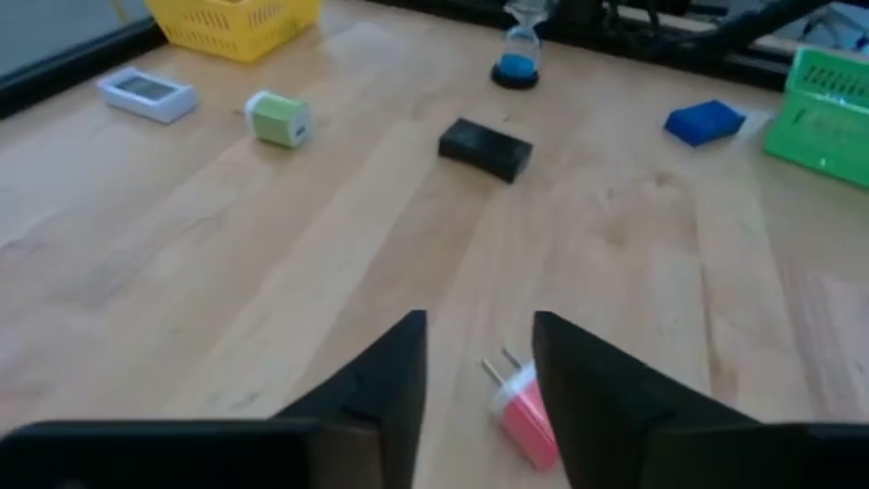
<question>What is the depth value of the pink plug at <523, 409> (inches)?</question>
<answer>6.8 inches.</answer>
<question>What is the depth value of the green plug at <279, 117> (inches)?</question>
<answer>11.9 inches.</answer>
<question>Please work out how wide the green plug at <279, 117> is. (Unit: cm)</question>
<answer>I'd say 4.4 centimeters.</answer>
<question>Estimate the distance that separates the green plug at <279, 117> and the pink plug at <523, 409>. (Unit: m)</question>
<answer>roughly 0.246 meters</answer>
